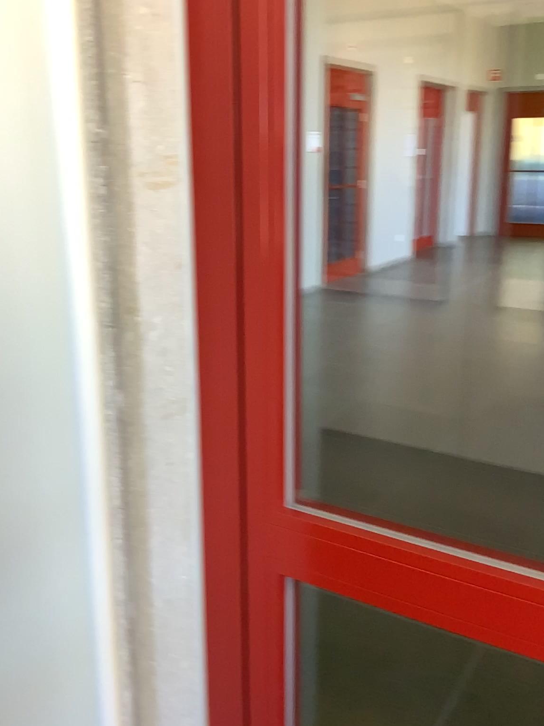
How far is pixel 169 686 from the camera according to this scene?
115 centimetres

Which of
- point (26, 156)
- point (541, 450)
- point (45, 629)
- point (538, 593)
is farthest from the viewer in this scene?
point (541, 450)

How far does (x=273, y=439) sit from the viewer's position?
1.01 metres

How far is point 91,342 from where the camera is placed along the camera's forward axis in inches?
39.8

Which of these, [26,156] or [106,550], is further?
[106,550]

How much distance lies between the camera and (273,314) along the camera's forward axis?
37.7 inches

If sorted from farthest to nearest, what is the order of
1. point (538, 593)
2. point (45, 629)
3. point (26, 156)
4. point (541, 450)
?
point (541, 450) > point (45, 629) > point (26, 156) > point (538, 593)

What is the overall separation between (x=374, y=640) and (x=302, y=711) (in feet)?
1.31

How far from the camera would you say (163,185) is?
0.94 meters

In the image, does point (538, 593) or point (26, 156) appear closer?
point (538, 593)

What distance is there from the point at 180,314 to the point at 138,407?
0.14m

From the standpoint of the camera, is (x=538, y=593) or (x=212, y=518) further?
(x=212, y=518)

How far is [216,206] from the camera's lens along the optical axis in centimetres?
96

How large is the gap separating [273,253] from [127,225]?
0.64 feet

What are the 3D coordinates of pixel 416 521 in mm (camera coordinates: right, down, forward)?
(638, 698, 3379)

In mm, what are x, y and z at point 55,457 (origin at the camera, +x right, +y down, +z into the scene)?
(-292, 127, 1034)

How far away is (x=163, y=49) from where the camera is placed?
2.94 feet

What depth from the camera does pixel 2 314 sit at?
36.6 inches

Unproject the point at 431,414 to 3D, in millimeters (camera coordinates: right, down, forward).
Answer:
(962, 310, 4616)

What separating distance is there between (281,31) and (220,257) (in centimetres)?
28

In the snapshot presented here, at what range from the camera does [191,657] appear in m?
1.16

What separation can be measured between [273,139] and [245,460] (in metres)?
0.43

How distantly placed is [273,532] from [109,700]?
404mm
